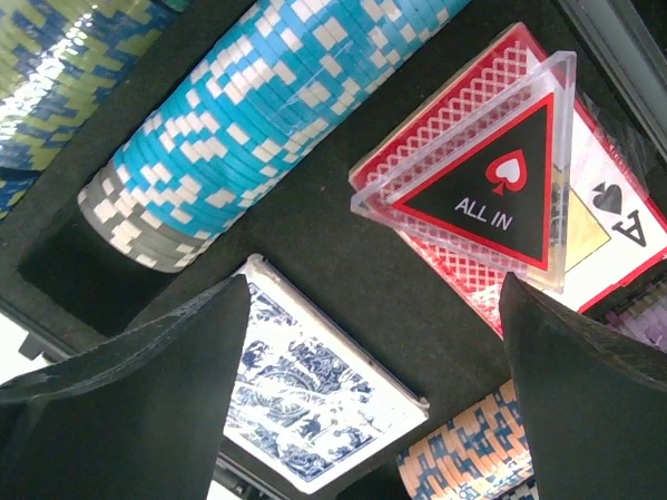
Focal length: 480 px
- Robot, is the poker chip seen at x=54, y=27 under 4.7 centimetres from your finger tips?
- no
